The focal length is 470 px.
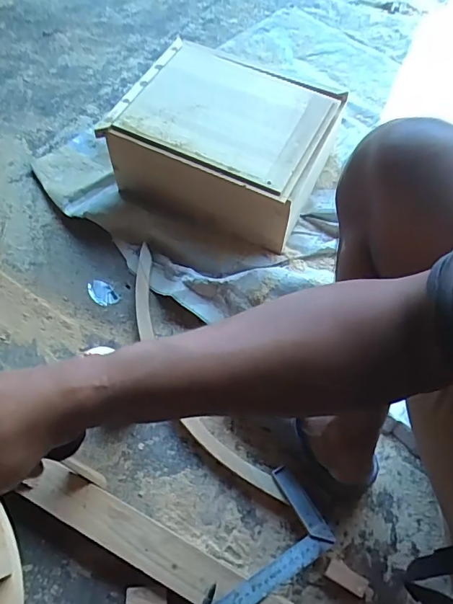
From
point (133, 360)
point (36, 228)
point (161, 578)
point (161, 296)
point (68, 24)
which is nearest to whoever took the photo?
point (133, 360)

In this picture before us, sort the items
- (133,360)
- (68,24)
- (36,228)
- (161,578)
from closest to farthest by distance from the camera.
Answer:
1. (133,360)
2. (161,578)
3. (36,228)
4. (68,24)

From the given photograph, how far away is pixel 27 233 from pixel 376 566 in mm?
797

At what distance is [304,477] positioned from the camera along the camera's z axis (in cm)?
69.1

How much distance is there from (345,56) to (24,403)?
46.59 inches

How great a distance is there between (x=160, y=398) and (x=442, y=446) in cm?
35.1

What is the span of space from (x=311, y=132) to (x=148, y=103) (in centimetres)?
28.9

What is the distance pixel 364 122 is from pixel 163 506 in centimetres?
88.7

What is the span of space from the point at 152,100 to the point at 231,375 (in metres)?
0.695

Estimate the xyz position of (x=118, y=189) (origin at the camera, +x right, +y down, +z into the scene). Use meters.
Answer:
(-0.213, -0.222, 0.935)

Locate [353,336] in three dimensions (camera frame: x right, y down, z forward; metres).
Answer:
(0.076, 0.021, 0.284)

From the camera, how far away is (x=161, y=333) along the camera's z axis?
800mm

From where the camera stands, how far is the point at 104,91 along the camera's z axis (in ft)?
3.604

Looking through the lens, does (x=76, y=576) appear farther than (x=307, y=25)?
No

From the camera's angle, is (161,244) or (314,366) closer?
(314,366)

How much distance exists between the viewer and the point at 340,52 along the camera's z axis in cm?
115.1

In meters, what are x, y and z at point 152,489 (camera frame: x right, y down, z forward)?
(-0.108, 0.275, 0.693)

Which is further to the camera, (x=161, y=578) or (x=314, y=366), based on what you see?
(x=161, y=578)

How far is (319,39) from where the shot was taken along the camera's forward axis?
1.190 metres

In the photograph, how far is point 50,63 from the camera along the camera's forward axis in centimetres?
114.7

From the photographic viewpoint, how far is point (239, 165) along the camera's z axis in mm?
775

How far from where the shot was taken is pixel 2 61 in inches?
44.72

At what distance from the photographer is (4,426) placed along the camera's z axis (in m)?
0.243
